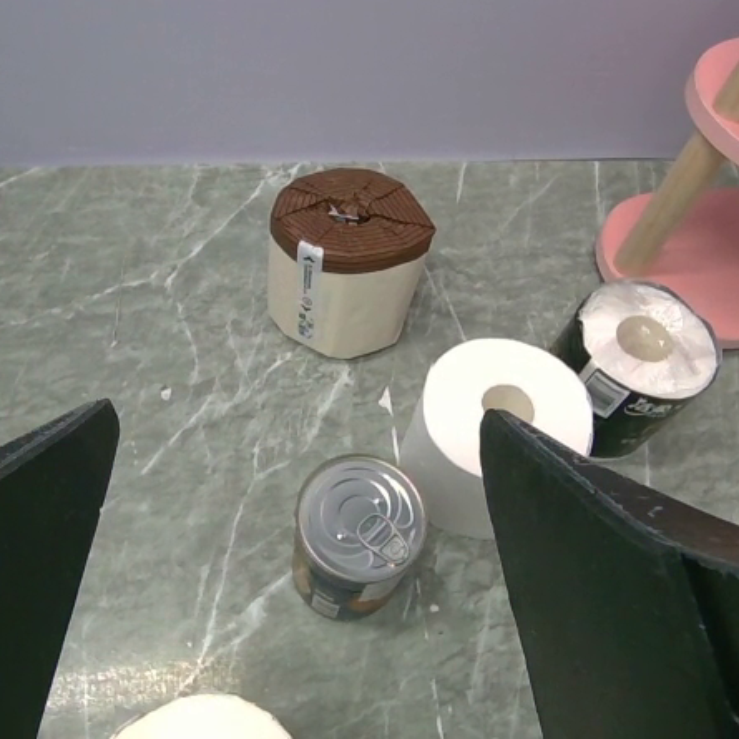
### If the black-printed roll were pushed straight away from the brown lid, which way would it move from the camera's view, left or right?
right

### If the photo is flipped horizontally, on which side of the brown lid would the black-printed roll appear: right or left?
left

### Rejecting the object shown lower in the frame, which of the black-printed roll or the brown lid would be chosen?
the brown lid

